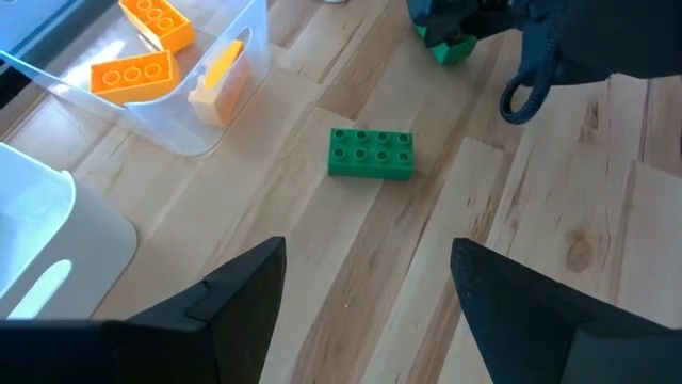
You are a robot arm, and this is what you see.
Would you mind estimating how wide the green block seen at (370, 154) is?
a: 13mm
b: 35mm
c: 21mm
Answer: b
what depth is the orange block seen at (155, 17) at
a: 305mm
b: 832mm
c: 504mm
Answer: a
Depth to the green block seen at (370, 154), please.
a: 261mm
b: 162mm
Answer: a
